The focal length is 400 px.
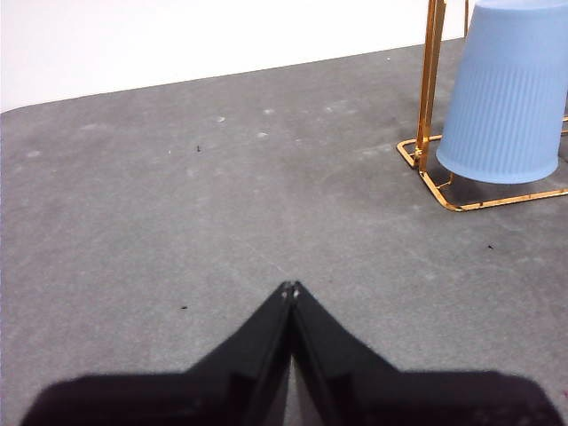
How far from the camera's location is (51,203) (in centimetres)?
40.5

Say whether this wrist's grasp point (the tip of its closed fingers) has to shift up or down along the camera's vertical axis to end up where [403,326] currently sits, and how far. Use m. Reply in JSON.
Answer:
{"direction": "down", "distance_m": 0.041}

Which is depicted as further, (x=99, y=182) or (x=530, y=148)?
(x=99, y=182)

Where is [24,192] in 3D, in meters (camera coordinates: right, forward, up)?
(-0.283, 0.430, 0.023)

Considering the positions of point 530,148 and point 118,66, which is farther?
point 118,66

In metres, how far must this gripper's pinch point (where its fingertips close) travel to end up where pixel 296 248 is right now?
0.178

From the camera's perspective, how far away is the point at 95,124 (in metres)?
0.570

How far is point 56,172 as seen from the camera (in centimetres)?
46.0

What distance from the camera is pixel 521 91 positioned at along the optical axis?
250 millimetres

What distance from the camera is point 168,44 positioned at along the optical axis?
0.663 m

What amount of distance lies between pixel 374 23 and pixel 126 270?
0.591 meters

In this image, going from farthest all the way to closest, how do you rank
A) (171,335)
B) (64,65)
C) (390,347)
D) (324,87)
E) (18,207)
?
(64,65)
(324,87)
(18,207)
(171,335)
(390,347)

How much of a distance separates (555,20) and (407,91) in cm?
31.9

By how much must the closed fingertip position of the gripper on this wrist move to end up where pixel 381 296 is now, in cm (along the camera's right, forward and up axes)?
(5.9, 13.2, -2.8)

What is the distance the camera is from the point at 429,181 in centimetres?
35.8

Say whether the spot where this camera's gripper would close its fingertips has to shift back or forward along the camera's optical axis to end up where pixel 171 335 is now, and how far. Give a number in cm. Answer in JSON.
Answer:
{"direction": "forward", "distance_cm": 12.4}

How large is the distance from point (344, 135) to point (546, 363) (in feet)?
1.004

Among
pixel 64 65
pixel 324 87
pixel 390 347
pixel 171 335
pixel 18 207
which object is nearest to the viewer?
pixel 390 347

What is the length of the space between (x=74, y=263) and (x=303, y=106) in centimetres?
34.5

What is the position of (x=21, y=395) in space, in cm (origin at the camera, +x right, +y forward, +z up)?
(-15.6, 23.4, -10.6)

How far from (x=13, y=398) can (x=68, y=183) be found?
10.21 inches

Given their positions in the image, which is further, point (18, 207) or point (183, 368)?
point (18, 207)

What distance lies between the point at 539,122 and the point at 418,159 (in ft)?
0.427

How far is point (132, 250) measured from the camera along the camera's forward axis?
33.1 cm

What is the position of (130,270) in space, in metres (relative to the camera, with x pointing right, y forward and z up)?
(-0.123, 0.311, -0.044)

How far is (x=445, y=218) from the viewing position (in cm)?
32.1

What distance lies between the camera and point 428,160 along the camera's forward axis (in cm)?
39.5
